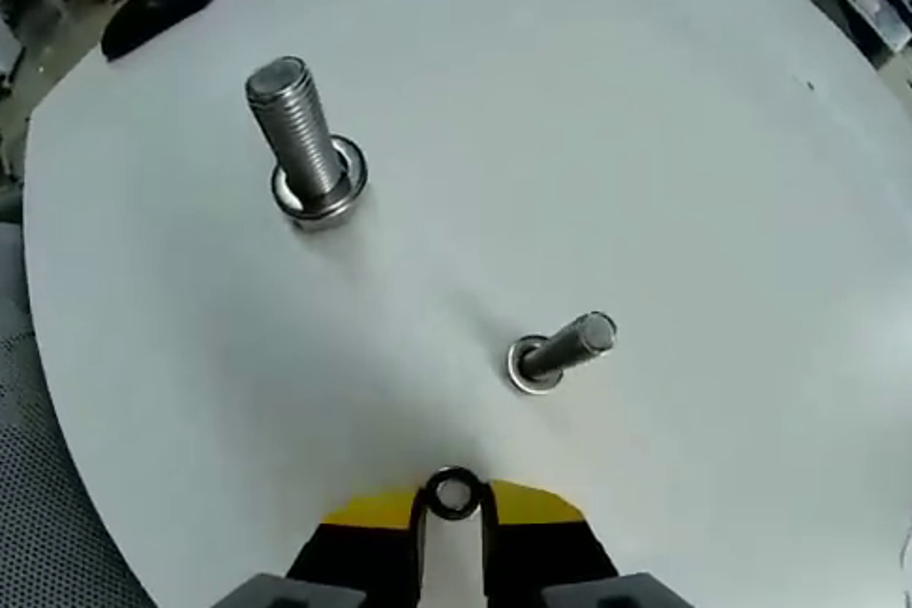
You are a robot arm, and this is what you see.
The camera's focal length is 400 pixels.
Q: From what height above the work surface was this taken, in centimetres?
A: 13.4 cm
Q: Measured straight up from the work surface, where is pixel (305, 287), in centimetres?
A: 0.0 cm
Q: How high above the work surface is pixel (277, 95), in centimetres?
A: 6.5 cm
